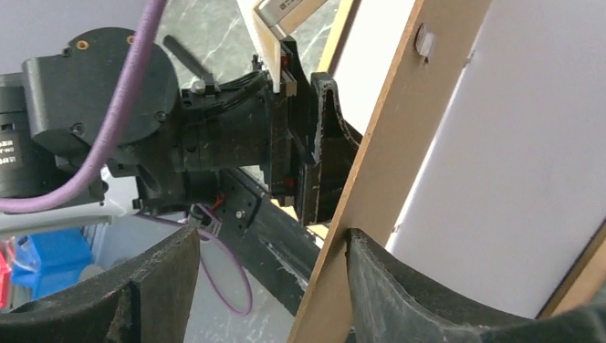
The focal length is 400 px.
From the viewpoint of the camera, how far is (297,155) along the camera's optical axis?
252mm

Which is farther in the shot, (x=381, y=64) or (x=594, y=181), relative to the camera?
(x=381, y=64)

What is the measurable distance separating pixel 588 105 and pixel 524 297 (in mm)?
178

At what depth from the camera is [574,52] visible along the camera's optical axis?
13.45 inches

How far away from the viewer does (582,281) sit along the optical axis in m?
0.339

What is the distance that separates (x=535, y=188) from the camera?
1.188 feet

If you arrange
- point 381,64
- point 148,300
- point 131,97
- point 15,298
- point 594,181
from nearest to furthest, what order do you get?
point 148,300 → point 131,97 → point 594,181 → point 381,64 → point 15,298

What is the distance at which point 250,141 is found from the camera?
25.9 cm

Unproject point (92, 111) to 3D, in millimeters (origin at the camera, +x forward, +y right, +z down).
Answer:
(178, -97, -27)

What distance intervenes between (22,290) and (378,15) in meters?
1.251

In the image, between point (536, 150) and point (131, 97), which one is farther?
point (536, 150)

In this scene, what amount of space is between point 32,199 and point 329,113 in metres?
0.179

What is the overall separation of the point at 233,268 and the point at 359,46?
36.8 cm

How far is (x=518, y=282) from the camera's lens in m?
0.373

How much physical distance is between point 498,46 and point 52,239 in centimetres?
92.6

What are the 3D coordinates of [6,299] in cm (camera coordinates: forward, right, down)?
(121.8, -96.1, 41.5)

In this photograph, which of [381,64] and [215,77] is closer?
[381,64]

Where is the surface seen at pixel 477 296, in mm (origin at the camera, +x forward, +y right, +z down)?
(395, 173, 124)

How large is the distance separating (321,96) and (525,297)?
0.292 meters

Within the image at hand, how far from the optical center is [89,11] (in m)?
0.634

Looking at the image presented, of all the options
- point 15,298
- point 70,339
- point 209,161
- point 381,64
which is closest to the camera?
point 70,339

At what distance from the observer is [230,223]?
59.8 cm

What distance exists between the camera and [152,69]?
0.604ft
